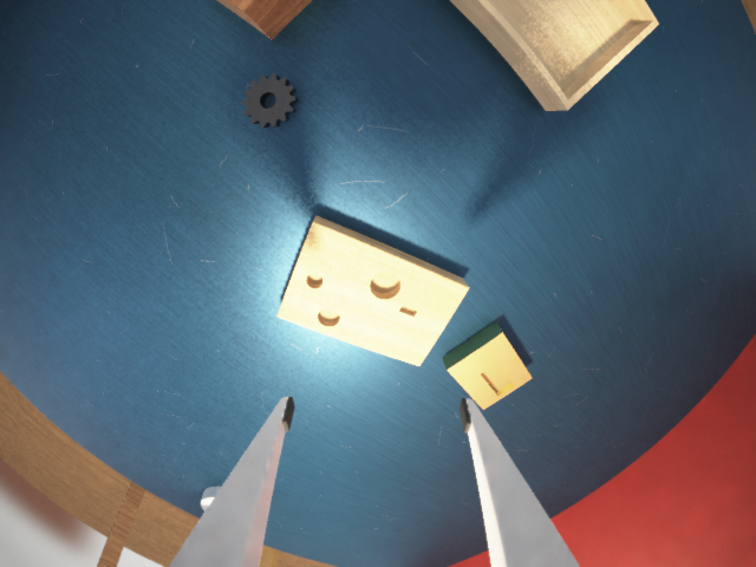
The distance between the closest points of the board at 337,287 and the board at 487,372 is 2.1 cm.
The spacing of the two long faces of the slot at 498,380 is 1.6 cm.
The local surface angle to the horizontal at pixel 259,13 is 90°.
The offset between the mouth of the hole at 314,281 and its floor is 0.7 cm.
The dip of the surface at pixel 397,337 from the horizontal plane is 0°.
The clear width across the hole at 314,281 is 1.1 cm.
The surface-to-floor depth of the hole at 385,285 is 0.9 cm.
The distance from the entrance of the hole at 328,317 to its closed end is 0.6 cm.
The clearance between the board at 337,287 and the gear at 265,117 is 5.9 cm.
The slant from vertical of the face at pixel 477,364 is 89°.
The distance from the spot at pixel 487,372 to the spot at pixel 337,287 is 13.8 cm.
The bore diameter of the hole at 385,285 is 1.9 cm.
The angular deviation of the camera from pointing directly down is 25°.
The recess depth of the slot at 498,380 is 0.5 cm.
